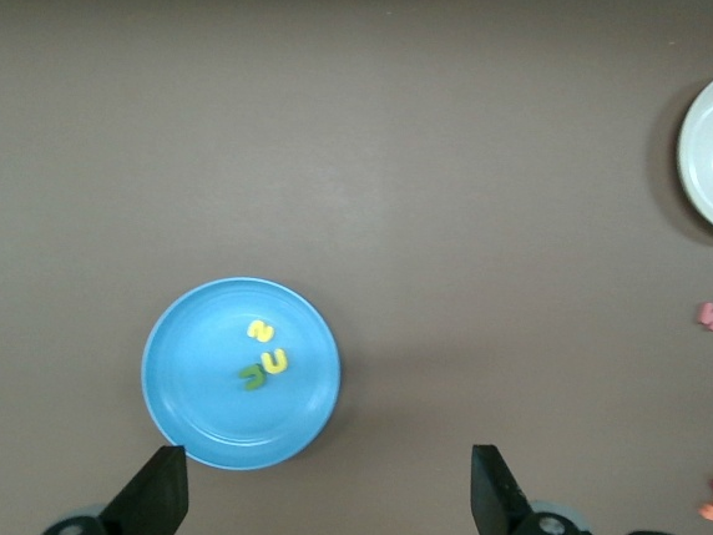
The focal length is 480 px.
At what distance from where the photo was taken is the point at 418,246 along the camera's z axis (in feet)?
1.735

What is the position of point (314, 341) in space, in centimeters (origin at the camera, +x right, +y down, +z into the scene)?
(-4.4, 7.8, 51.2)

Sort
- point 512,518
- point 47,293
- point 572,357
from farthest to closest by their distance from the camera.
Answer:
1. point 572,357
2. point 47,293
3. point 512,518

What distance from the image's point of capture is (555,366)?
539mm

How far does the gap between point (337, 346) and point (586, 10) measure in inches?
18.49

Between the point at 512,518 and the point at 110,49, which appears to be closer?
the point at 512,518

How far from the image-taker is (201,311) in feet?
1.654

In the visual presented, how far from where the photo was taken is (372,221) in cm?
52.5

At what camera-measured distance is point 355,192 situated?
0.524 metres

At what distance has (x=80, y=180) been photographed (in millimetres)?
505

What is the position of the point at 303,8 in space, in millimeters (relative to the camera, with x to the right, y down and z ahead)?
(-57, -280, 521)

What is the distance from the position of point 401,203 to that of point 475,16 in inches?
8.84

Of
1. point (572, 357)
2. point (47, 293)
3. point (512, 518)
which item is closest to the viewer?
point (512, 518)

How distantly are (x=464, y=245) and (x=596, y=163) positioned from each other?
0.179 meters

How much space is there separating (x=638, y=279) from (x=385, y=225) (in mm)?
298

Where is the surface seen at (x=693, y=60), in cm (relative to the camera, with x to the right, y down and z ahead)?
(38.9, -23.9, 55.0)

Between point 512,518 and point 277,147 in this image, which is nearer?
point 512,518

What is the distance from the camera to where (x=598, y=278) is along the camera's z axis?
0.542 m

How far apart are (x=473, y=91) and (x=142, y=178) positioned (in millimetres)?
369

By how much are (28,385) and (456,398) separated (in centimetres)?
45.6

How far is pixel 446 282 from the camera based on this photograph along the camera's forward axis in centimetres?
53.1

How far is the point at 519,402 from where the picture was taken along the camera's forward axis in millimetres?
537
